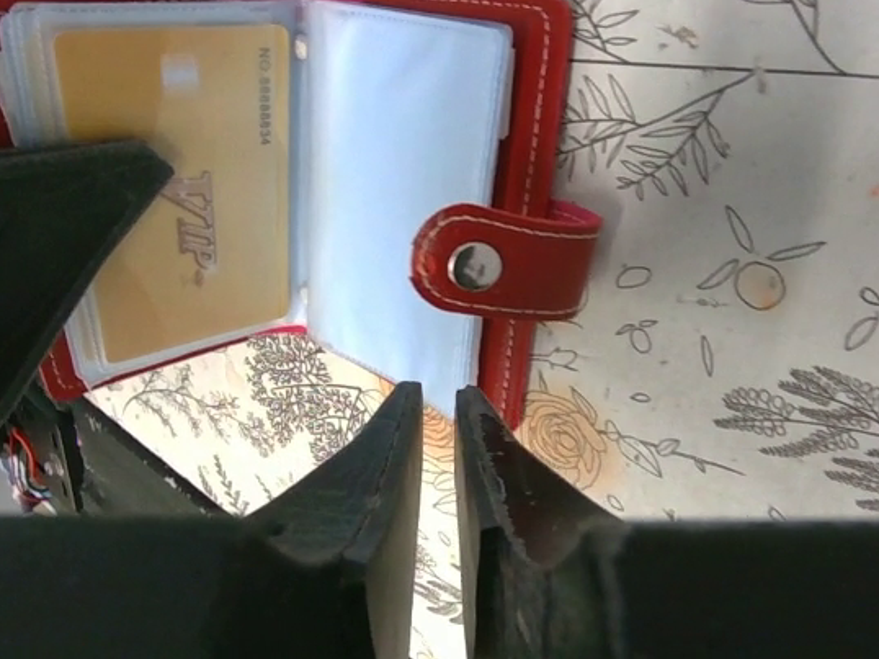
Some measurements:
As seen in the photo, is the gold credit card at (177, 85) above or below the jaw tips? above
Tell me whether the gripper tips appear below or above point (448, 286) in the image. below
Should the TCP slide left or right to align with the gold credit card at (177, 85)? left
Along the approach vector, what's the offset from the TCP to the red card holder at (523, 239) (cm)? 2.1
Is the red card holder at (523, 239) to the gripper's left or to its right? right
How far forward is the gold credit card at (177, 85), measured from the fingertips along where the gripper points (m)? 0.064
